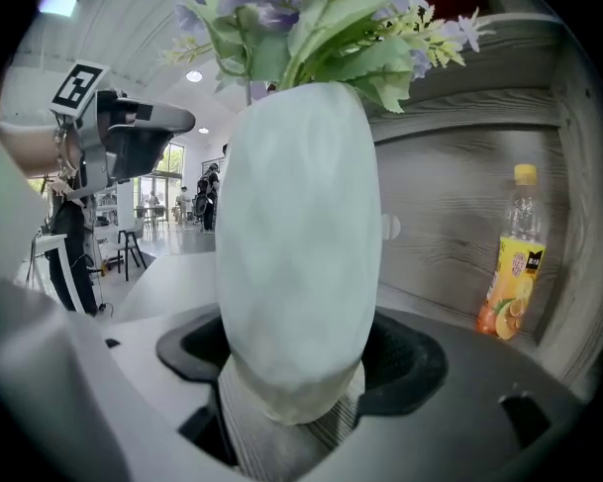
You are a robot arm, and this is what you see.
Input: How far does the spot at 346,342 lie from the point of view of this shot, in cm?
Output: 6.5
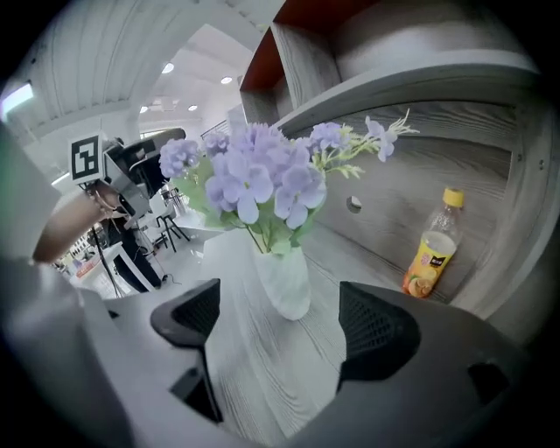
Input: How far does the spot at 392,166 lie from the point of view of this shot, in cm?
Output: 19.7
